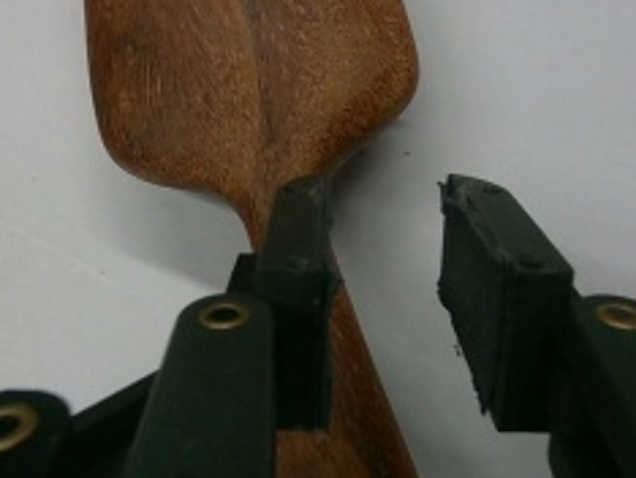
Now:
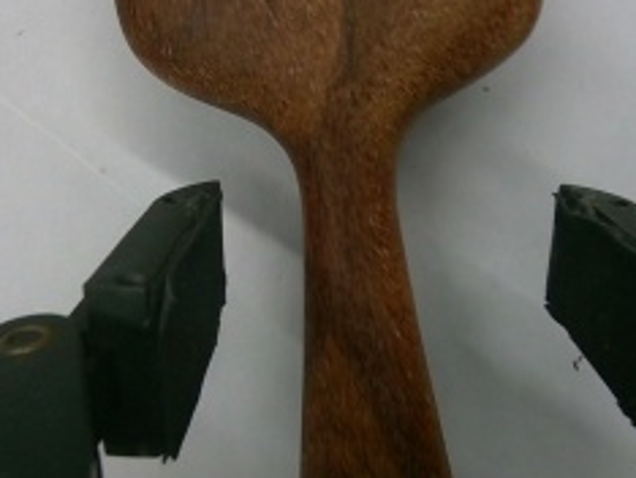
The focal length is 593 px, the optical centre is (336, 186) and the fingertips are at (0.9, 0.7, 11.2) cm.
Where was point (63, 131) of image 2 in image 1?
[69, 247]
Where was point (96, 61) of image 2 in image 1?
[93, 190]
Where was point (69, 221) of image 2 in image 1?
[75, 317]
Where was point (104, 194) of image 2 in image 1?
[104, 290]
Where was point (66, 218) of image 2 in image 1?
[73, 315]
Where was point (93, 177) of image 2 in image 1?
[95, 279]
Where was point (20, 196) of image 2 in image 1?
[35, 304]
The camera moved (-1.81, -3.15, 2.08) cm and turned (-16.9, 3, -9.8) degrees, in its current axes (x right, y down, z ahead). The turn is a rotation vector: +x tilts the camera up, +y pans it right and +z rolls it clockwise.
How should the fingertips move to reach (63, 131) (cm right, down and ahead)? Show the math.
Match in image 1: (69, 247)
Lens distortion: small
With the camera's turn undone = (69, 247) rotated by (16.9, -3, 9.8) degrees = (32, 18)
Shift in y = 18 − 131 = -113 px
Pixels from centre = 18 − 186 = -168 px
Depth = (focal length × move down − pixels from centre × move ahead) ÷ shift = (593 × (-3.15) − (-168) × 2.08) ÷ (-113) = (-1867.95 − (-349.44)) ÷ (-113) = -1518.51 ÷ (-113) = 13.4 cm
Right of the camera = (x − centre x) × depth ÷ focal length = (63 − 336) × 13.4 ÷ 593 = -6.2 cm
Down from the camera = (y − centre y) × depth ÷ focal length = (131 − 186) × 13.4 ÷ 593 = -1.2 cm
From the fingertips = (right, down, depth) − fingertips = (-6.2, -1.2, 13.4) − (0.9, 0.7, 11.2) = (-7.1, -1.9, 2.2) cm
Between the fingers? no
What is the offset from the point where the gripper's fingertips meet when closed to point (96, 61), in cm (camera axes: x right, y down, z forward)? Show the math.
Match in image 1: (93, 190)
Lens distortion: small
With the camera's turn undone = (93, 190) rotated by (16.9, -3, 9.8) degrees = (60, -40)
Shift in y = -40 − 61 = -101 px
Pixels from centre = -40 − 186 = -226 px
Depth = (focal length × move down − pixels from centre × move ahead) ÷ shift = (593 × (-3.15) − (-226) × 2.08) ÷ (-101) = (-1867.95 − (-470.08)) ÷ (-101) = -1397.87 ÷ (-101) = 13.8 cm
Right of the camera = (x − centre x) × depth ÷ focal length = (96 − 336) × 13.8 ÷ 593 = -5.6 cm
Down from the camera = (y − centre y) × depth ÷ focal length = (61 − 186) × 13.8 ÷ 593 = -2.9 cm
From the fingertips = (right, down, depth) − fingertips = (-5.6, -2.9, 13.8) − (0.9, 0.7, 11.2) = (-6.5, -3.6, 2.6) cm
Between the fingers? no
